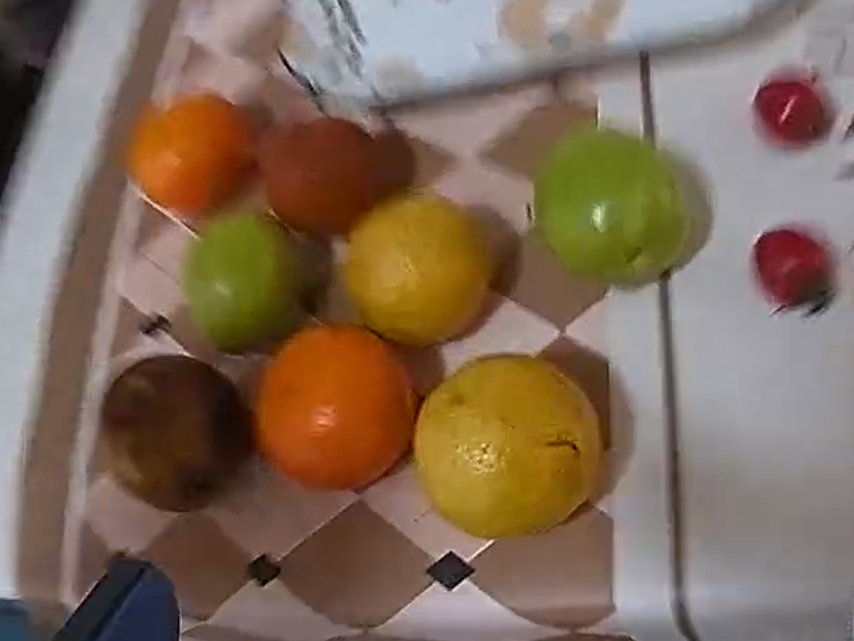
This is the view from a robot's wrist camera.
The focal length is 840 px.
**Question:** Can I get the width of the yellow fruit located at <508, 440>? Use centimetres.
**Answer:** around 6.1 centimetres

